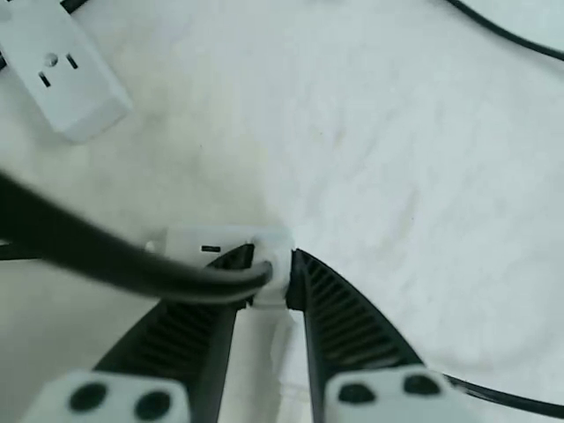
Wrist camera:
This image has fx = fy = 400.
Of the white outlet socket at [62, 74] and the table at [422, 132], the camera is closer to the white outlet socket.
Of the white two-prong plug at [278, 275] and the spot at pixel [110, 18], the camera is closer to the white two-prong plug at [278, 275].
The range from the camera to the spot at pixel [512, 121] is 0.176 metres.
The range from the camera to the spot at pixel [526, 287] is 0.166 metres.
Measured point to point, the table at [422, 132] and the white outlet socket at [62, 74] are 0.145 metres apart.
The real-world distance between the white two-prong plug at [278, 275] and the spot at pixel [264, 206] is approximately 0.046 metres.
The depth at the spot at pixel [535, 38] is 0.182 metres.
